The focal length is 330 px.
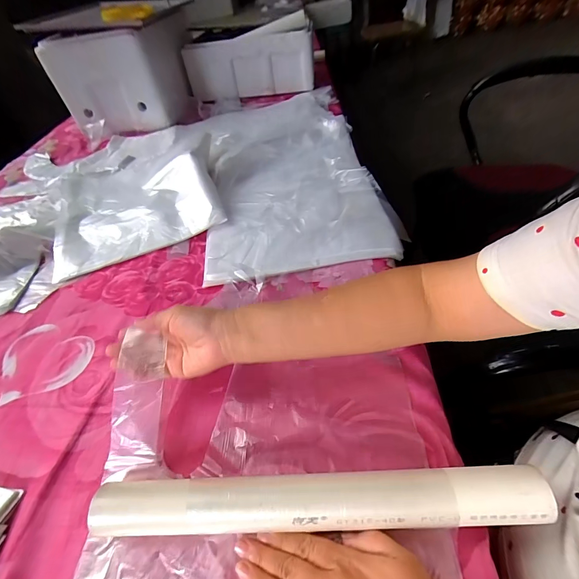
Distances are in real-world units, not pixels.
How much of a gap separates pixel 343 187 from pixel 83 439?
1.776 ft

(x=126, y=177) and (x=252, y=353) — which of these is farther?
(x=126, y=177)

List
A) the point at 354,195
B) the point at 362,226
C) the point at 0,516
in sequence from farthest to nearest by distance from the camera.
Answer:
1. the point at 354,195
2. the point at 362,226
3. the point at 0,516

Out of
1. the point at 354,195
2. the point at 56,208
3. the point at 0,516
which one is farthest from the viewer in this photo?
the point at 56,208

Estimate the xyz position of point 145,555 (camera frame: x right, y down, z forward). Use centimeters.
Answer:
(-11.9, 22.0, 27.1)

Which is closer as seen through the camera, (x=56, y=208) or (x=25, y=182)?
(x=56, y=208)

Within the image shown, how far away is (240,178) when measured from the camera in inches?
26.00

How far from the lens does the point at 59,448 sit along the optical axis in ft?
1.103

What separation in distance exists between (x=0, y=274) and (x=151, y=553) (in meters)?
0.495

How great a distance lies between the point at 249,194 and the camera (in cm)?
62.1

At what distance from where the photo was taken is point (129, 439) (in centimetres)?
31.6

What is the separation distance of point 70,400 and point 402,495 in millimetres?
361

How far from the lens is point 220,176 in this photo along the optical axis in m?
0.643

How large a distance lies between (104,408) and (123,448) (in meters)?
0.075

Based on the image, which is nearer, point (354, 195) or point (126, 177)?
point (354, 195)

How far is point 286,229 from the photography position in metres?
0.535

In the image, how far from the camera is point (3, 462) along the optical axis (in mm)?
334

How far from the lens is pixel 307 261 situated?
489 millimetres

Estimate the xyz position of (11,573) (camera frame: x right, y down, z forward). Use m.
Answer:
(-0.227, 0.232, 0.266)

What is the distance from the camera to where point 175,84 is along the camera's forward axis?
84.3 centimetres

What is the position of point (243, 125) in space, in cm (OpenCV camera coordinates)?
(-11.1, -39.4, 78.6)

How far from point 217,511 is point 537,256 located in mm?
308

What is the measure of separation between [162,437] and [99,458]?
0.063m
